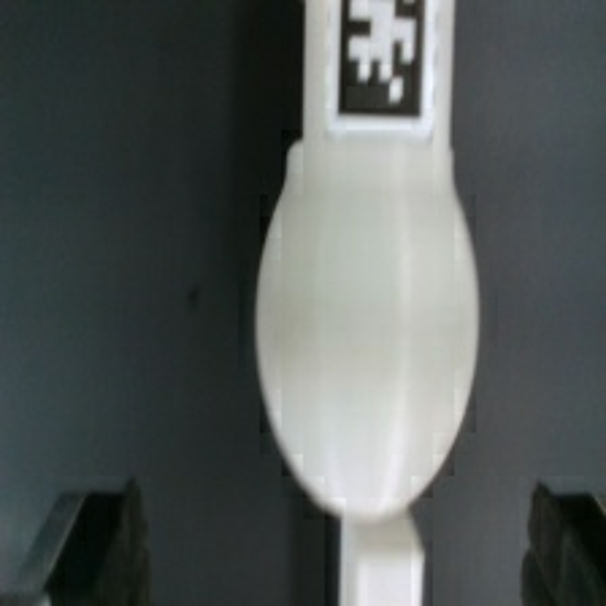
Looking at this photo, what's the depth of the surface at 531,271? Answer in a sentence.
The surface at 531,271 lies at roughly 15.8 centimeters from the camera.
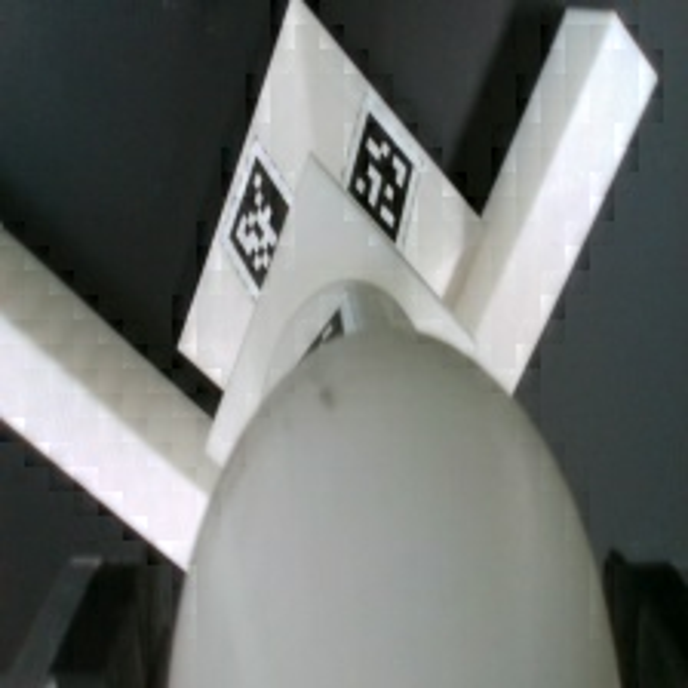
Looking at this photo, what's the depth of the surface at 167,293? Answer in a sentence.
The surface at 167,293 lies at roughly 19.1 centimeters from the camera.
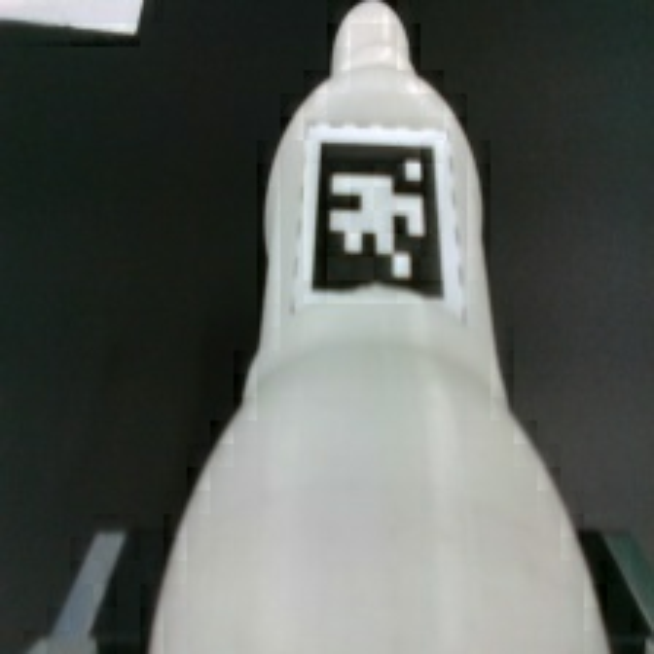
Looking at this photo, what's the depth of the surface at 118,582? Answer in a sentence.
The surface at 118,582 lies at roughly 7.3 centimeters from the camera.
